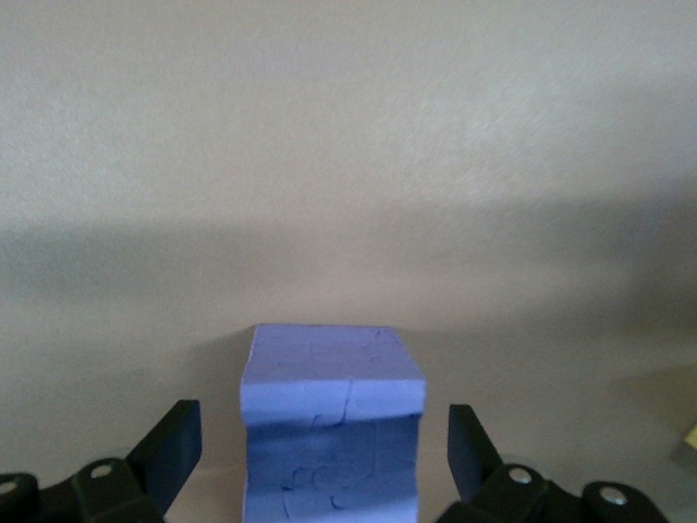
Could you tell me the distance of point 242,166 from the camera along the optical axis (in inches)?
6.97

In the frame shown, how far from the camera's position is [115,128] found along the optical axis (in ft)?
0.557

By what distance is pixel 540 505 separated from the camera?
0.096 metres

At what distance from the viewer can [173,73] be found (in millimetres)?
168

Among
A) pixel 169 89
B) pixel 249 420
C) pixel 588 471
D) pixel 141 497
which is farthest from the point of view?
pixel 588 471

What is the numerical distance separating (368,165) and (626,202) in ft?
0.405

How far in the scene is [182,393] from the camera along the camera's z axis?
19.2 cm

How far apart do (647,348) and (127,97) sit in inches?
10.48

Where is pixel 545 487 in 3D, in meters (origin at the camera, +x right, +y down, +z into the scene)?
(0.047, 0.053, 0.101)

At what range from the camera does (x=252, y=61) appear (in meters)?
0.170

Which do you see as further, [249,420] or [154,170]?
[154,170]

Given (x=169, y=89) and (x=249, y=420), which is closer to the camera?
(x=249, y=420)

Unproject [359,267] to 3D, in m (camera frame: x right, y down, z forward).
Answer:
(0.004, 0.001, 0.190)

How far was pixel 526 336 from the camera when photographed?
203 mm

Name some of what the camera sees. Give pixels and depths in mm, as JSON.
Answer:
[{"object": "purple block", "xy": [332, 437], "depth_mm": 136}]

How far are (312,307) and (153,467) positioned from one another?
0.091m

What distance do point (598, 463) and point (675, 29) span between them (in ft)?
0.692

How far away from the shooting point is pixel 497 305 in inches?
7.84
